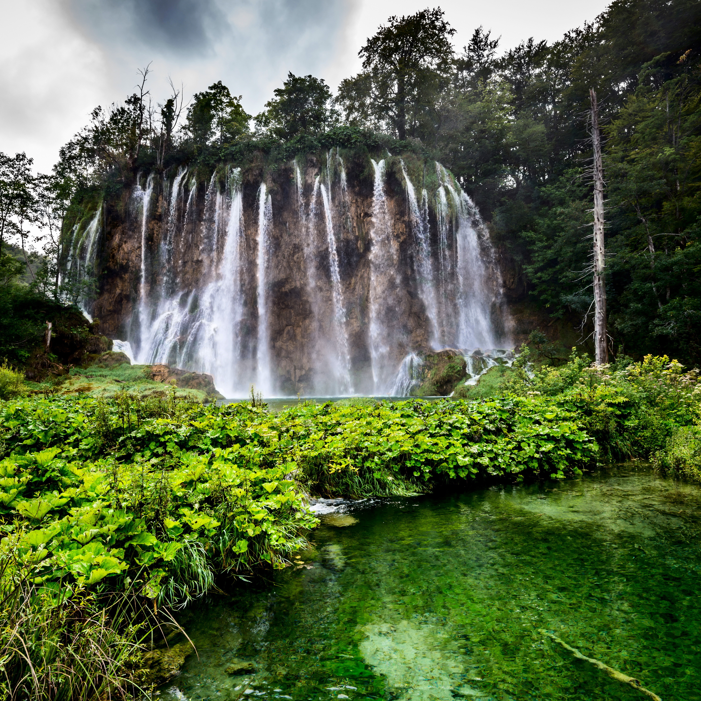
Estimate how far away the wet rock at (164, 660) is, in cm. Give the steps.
Opposite edges: (143, 665), (194, 648)
Actual span ≈ 28.4 cm
Apparent span = √((194 - 143)² + (665 - 648)²) = 54 px
Focal length ≈ 410 px
Depth = focal length · actual span / apparent span = 410 · 28.4 / 54 = 215.6 cm
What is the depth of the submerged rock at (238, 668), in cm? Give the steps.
Opposite edges: (224, 669), (256, 668)
Actual span ≈ 16.9 cm
Apparent span = √((256 - 224)² + (669 - 668)²) = 32 px
Depth = focal length · actual span / apparent span = 410 · 16.9 / 32 = 216.5 cm
